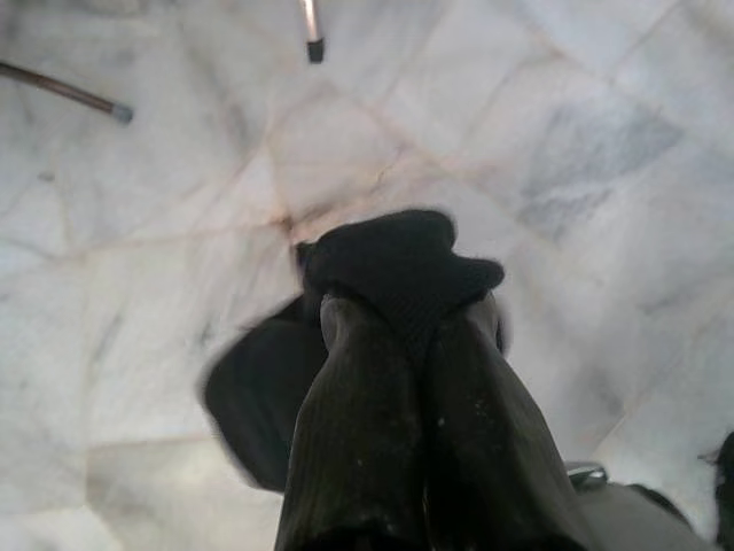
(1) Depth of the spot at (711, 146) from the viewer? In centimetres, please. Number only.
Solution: 64
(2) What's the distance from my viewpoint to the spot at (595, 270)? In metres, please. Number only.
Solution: 0.63
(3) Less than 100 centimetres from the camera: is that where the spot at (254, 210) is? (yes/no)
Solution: yes
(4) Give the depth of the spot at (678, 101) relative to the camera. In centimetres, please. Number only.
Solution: 65
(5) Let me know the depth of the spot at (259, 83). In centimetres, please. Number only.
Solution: 76
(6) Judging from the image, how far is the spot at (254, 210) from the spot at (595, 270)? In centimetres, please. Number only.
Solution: 50
